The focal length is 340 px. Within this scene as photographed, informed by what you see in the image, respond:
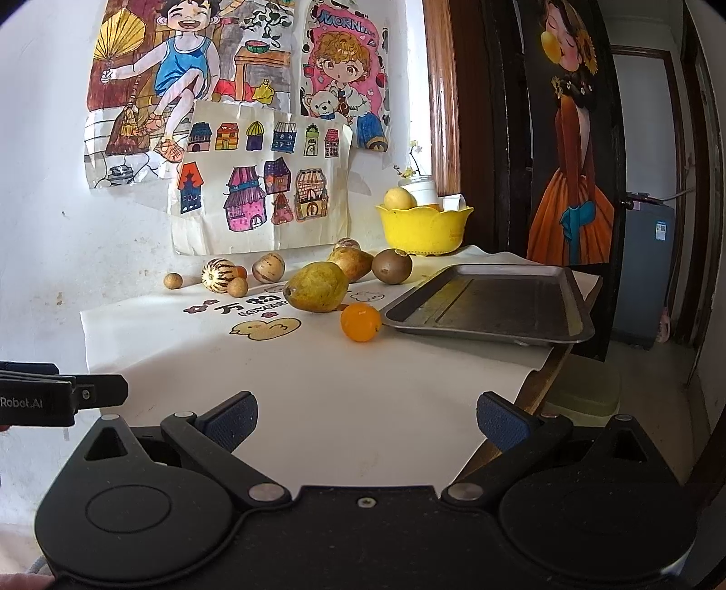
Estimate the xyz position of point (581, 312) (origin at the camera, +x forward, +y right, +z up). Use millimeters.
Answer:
(278, 205, 1)

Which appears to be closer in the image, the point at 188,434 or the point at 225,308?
the point at 188,434

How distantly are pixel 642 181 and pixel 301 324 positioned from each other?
2426mm

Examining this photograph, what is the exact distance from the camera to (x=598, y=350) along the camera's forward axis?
134.8 centimetres

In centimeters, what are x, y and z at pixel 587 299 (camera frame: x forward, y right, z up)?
(41.2, 31.5, 2.0)

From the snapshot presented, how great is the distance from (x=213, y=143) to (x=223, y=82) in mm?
116

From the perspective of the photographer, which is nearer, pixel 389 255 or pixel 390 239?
pixel 389 255

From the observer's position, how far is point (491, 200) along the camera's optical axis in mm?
873

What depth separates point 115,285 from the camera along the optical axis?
40.3cm

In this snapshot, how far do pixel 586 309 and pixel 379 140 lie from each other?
615 mm

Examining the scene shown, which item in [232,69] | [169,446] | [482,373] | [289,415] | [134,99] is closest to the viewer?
[169,446]

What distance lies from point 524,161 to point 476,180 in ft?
0.79

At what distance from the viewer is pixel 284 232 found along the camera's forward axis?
0.59 metres

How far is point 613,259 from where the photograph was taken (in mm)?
1196

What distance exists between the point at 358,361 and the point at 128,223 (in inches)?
16.12

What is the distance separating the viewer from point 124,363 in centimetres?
24.2

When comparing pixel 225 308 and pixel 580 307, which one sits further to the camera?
pixel 225 308

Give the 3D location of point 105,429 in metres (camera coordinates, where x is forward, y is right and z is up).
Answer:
(0.066, -0.069, -0.031)

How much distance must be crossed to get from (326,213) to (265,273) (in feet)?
0.76

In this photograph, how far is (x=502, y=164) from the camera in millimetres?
852

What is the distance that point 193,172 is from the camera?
0.45 meters

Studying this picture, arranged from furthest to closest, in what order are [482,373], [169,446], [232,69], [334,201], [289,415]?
[334,201], [232,69], [482,373], [289,415], [169,446]

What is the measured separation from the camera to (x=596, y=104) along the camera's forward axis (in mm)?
925
